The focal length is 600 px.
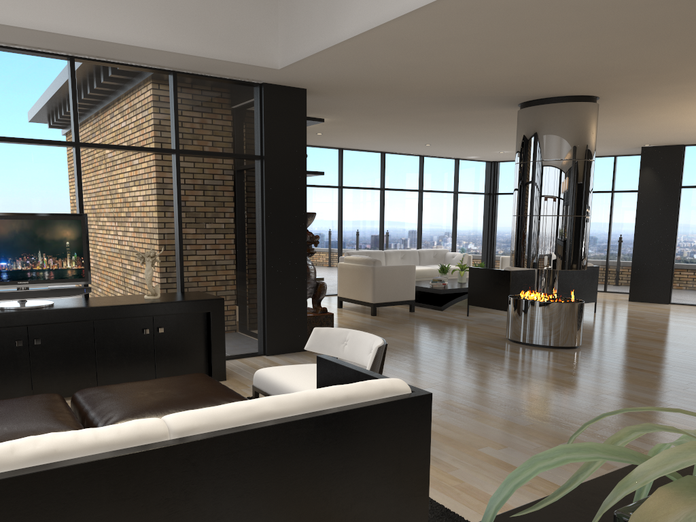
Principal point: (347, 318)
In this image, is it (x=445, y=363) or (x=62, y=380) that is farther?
(x=445, y=363)

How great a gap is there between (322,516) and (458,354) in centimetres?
452

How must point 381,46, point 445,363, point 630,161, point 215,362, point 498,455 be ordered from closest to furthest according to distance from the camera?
point 498,455 → point 381,46 → point 215,362 → point 445,363 → point 630,161

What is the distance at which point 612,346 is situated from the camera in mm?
6922

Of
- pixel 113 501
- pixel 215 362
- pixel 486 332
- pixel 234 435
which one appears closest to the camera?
pixel 113 501

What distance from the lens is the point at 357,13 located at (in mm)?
4310

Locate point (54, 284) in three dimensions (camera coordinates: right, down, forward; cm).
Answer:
(-231, -27, 472)

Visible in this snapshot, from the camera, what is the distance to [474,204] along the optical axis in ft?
43.4

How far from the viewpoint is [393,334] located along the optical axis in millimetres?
7597

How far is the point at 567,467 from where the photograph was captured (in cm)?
351

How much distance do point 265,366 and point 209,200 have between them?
1701 mm

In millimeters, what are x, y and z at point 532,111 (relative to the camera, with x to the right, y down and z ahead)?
(2028, -2279, 6594)

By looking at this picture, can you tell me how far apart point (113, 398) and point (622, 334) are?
6.57 meters

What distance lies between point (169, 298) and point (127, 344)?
546mm

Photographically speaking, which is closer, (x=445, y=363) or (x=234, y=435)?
(x=234, y=435)

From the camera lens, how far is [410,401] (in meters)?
2.30

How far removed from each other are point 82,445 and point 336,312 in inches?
303

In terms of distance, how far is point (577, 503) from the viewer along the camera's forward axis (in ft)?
2.44

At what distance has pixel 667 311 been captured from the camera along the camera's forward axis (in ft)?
31.9

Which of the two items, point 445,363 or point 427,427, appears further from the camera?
point 445,363

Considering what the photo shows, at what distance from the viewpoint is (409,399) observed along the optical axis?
2289 millimetres

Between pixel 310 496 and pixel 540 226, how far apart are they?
5.36m

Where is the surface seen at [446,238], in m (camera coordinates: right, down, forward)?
(2.13, -1.71, 12.92)
